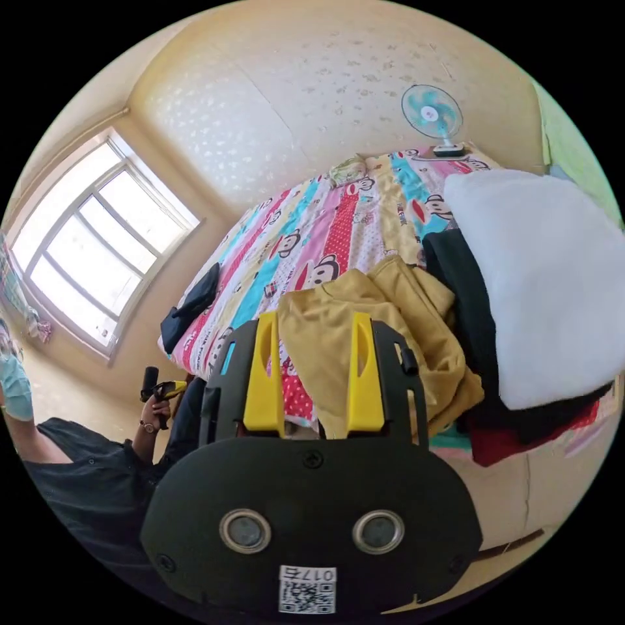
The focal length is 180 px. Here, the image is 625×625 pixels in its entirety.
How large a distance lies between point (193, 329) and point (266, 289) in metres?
0.523

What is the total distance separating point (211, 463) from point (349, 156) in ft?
5.891

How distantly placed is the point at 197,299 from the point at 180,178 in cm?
199.7

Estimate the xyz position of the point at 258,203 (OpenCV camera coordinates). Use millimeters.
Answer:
(-618, -1335, 1809)

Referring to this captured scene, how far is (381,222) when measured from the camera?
589 mm

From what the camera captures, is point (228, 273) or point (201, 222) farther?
point (201, 222)

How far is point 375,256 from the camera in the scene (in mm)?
521

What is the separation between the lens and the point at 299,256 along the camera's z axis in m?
0.748

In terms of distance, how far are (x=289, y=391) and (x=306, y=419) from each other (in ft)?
0.264

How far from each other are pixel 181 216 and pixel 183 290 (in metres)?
1.031

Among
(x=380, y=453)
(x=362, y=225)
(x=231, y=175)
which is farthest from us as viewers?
(x=231, y=175)

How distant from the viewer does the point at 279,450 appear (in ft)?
0.151

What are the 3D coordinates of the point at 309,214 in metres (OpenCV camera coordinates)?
(-0.016, -0.595, 0.939)

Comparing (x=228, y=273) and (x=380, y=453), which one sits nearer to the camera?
(x=380, y=453)

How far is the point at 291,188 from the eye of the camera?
1501 mm

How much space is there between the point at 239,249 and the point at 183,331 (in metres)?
0.703

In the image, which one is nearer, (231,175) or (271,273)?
(271,273)

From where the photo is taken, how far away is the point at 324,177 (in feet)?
4.105

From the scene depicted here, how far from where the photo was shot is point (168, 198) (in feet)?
5.002

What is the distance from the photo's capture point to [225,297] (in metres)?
0.869

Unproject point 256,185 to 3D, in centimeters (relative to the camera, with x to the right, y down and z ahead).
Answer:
(-60.3, -143.7, 159.7)

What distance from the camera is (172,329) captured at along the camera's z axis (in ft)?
3.122

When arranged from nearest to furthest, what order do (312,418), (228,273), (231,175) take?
(312,418) < (228,273) < (231,175)
